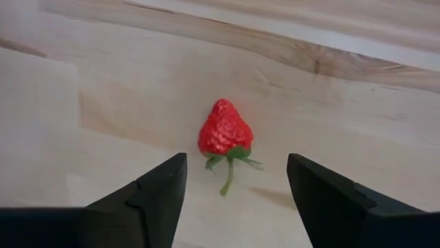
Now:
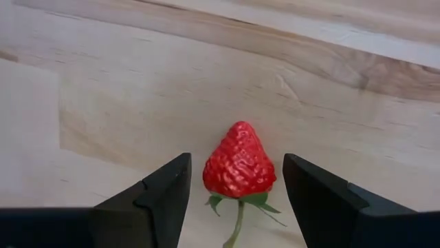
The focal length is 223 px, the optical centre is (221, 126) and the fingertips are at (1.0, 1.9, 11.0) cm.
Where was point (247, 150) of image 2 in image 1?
[227, 119]
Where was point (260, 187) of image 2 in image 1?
[239, 144]
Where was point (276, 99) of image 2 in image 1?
[251, 82]
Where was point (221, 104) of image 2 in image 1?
[207, 87]
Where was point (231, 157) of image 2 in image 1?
[215, 125]
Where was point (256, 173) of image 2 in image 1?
[235, 134]
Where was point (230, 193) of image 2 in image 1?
[218, 151]
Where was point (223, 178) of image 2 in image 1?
[211, 141]
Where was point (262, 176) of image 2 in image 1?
[241, 136]
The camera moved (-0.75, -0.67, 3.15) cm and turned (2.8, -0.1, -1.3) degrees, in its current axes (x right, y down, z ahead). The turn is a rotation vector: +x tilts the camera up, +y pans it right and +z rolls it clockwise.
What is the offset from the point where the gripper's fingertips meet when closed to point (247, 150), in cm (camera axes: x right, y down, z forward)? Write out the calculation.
Match in image 1: (227, 119)
Lens distortion: small
Without the rotation = (227, 119) rotated by (-2.8, 0.1, 1.3) degrees = (227, 130)
Parallax in x = 227 - 247 = -20 px
Pixels from centre = 227 - 221 = 6 px
Depth = (focal length * move right - pixels from centre * move ahead) / parallax = (223 * (-0.75) - 6 * 3.15) / (-20) = (-167.25 - 18.9) / (-20) = -186.15 / (-20) = 9.3 cm
Right of the camera = (x - centre x) * depth / focal length = (247 - 221) * 9.3 / 223 = 1.1 cm
Down from the camera = (y - centre y) * depth / focal length = (150 - 126) * 9.3 / 223 = 1.0 cm
Offset = (right, down, depth) - fingertips = (1.1, 1.0, 9.3) - (1.0, 1.9, 11.0) = (0.1, -0.9, -1.7) cm
Is that point where the fingertips would close? maybe
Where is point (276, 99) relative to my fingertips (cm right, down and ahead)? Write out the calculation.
Match in image 1: (251, 82)
Lens distortion: small
Without the rotation = (251, 82) rotated by (-2.8, 0.1, 1.3) degrees = (252, 94)
Parallax in x = 252 - 276 = -24 px
Pixels from centre = 252 - 221 = 31 px
Depth = (focal length * move right - pixels from centre * move ahead) / parallax = (223 * (-0.75) - 31 * 3.15) / (-24) = (-167.25 - 97.65) / (-24) = -264.9 / (-24) = 11.0 cm
Right of the camera = (x - centre x) * depth / focal length = (276 - 221) * 11.0 / 223 = 2.7 cm
Down from the camera = (y - centre y) * depth / focal length = (99 - 126) * 11.0 / 223 = -1.3 cm
Offset = (right, down, depth) - fingertips = (2.7, -1.3, 11.0) - (1.0, 1.9, 11.0) = (1.7, -3.2, 0.0) cm
Is that point where the fingertips would close? no
